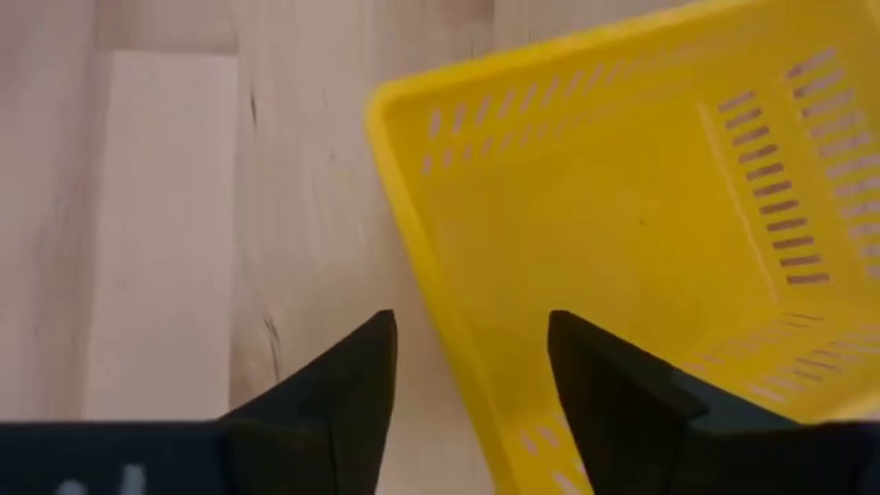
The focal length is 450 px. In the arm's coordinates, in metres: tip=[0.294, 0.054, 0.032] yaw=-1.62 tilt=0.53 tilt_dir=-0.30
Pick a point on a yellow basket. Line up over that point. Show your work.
Yellow basket: pixel (630, 165)
Where the gripper would land: (447, 324)
Gap right in the picture ≈ 0.066 m
Gap up in the picture ≈ 0.057 m
Picture right, in the arm's axes = (cos(yaw), sin(yaw)) = (cos(-1.62), sin(-1.62)) = (-0.049, -0.999)
Picture up, in the arm's axes = (-sin(yaw), cos(yaw)) = (0.999, -0.049)
Move = gap right × picture right + gap up × picture up = 0.066 × (-0.049, -0.999) + 0.057 × (0.999, -0.049) = (0.054, -0.069) m
New position = tip + move = (0.294, 0.054) + (0.054, -0.069) = (0.348, -0.015) m
Length of the move = √(0.054² + (-0.069)²) = 0.088 m
Lined up before the move (within 0.02 m)? 0.088 ≥ 0.02, so no
